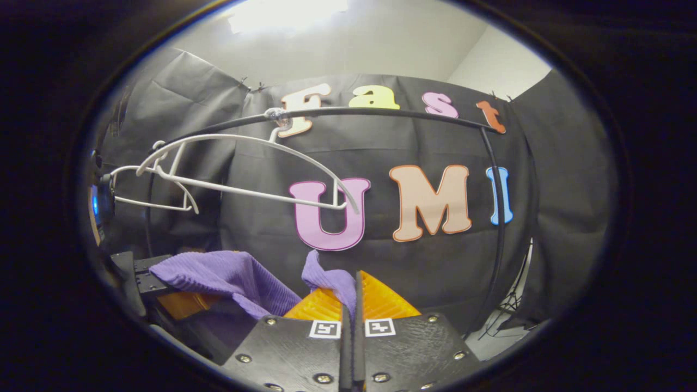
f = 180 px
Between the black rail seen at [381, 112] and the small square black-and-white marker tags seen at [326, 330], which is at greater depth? black rail
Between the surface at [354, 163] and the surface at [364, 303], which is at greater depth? surface at [354, 163]
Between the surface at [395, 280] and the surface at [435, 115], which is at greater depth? surface at [395, 280]
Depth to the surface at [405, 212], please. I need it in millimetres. 591
